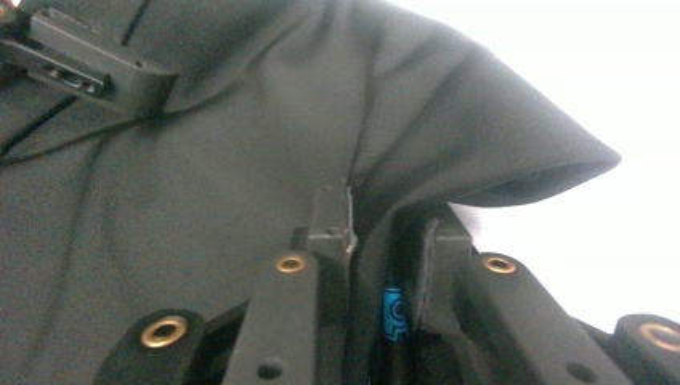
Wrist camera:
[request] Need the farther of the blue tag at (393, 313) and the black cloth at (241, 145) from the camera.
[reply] The black cloth.
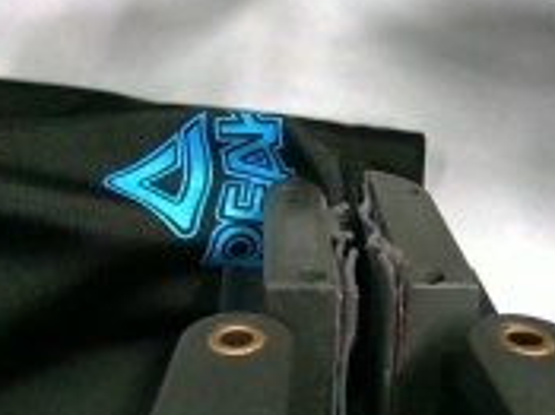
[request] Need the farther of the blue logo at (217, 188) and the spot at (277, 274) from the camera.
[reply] The blue logo at (217, 188).
